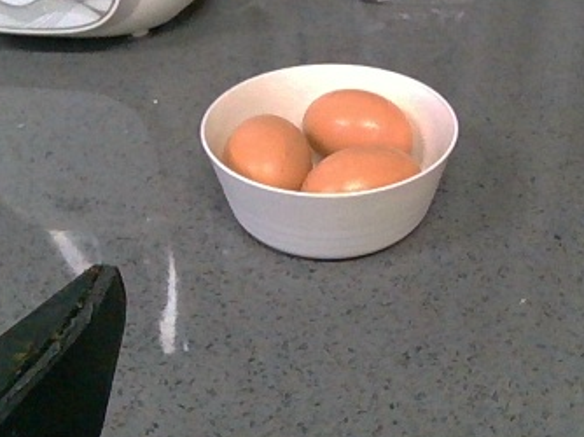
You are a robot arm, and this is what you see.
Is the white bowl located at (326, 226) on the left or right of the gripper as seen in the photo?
left
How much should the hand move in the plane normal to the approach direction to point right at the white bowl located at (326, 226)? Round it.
left: 1 cm / down: 11 cm
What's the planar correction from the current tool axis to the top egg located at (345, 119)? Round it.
left: 1 cm / down: 10 cm
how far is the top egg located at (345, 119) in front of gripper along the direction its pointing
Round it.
23 cm
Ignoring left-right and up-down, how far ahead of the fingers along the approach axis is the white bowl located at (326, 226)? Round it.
16 cm
